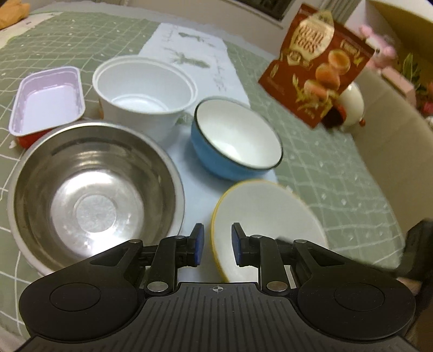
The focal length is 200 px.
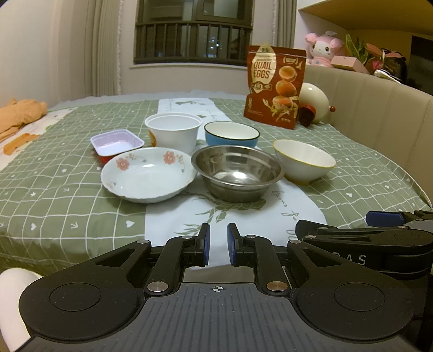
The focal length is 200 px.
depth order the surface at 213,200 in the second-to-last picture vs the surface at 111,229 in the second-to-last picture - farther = The surface at 213,200 in the second-to-last picture.
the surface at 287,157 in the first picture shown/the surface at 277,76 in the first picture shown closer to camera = The surface at 287,157 in the first picture shown.
